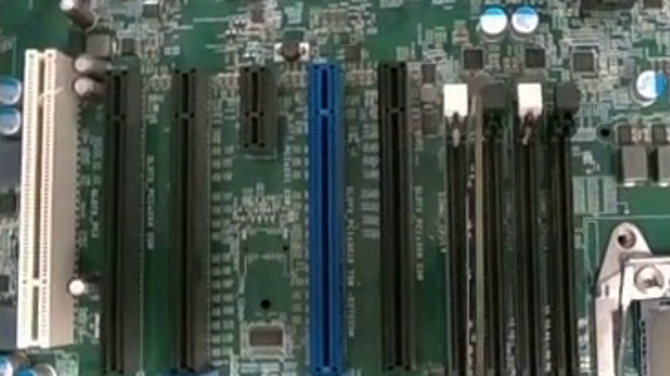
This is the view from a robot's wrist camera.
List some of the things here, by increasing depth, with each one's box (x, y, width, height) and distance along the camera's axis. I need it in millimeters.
- white expansion slot: [16, 49, 63, 300]; 205 mm
- black expansion slot: [378, 62, 38, 309]; 211 mm
- black expansion slot: [99, 71, 45, 303]; 212 mm
- black expansion slot: [168, 71, 42, 303]; 212 mm
- black expansion slot: [237, 66, 42, 89]; 213 mm

